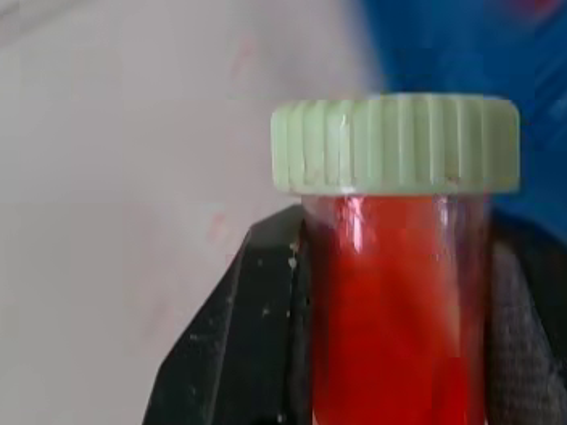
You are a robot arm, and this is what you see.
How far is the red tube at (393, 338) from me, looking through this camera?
8.1 cm
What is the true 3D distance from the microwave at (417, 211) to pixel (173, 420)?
no microwave visible
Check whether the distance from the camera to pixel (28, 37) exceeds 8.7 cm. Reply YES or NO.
YES
